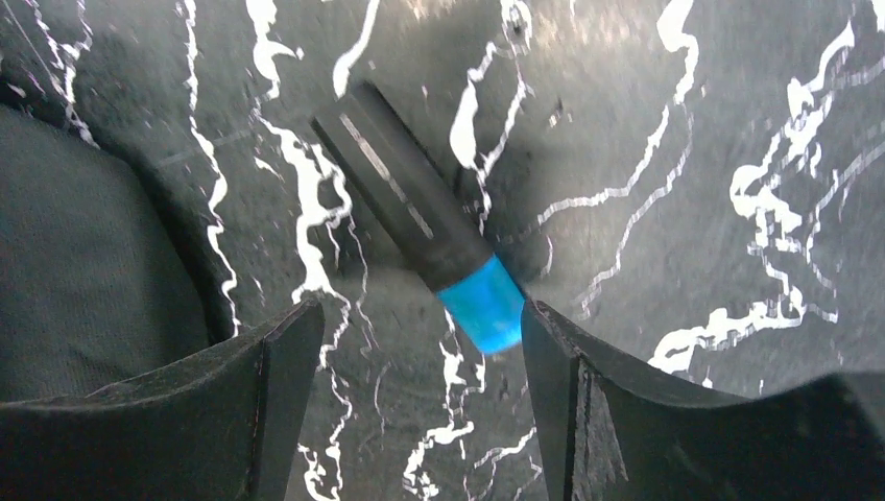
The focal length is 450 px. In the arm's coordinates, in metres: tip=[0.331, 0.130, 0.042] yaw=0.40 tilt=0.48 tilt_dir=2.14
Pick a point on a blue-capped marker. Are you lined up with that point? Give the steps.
Blue-capped marker: pixel (417, 223)
Spot straight below the gripper: (425, 285)
Error right in the picture ≈ -0.002 m
Error up in the picture ≈ 0.025 m
Picture right, in the arm's axes = (cos(yaw), sin(yaw)) = (cos(0.40), sin(0.40)) = (0.921, 0.389)
Picture up, in the arm's axes = (-sin(yaw), cos(yaw)) = (-0.389, 0.921)
Move = error right × picture right + error up × picture up = -0.002 × (0.921, 0.389) + 0.025 × (-0.389, 0.921) = (-0.012, 0.022) m
New position = tip + move = (0.331, 0.130) + (-0.012, 0.022) = (0.319, 0.152) m
Length of the move = √((-0.012)² + 0.022²) = 0.025 m
Lined up (within 0.02 m)? 0.025 ≥ 0.02, so no
